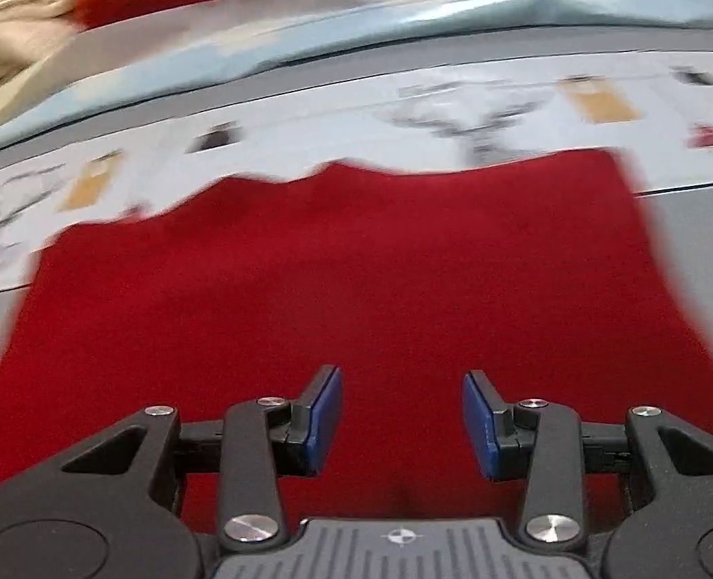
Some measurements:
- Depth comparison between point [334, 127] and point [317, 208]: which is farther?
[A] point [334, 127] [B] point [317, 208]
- [A] point [334, 127]
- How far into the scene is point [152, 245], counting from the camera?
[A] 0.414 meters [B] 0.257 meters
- [A] 0.414 meters
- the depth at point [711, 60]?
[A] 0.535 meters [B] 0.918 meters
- [A] 0.535 meters
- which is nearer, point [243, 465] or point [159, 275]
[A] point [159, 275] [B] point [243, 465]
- [B] point [243, 465]
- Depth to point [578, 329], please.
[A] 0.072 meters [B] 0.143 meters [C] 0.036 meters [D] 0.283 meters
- [D] 0.283 meters
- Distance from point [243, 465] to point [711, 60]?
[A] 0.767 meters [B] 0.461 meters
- [A] 0.767 meters
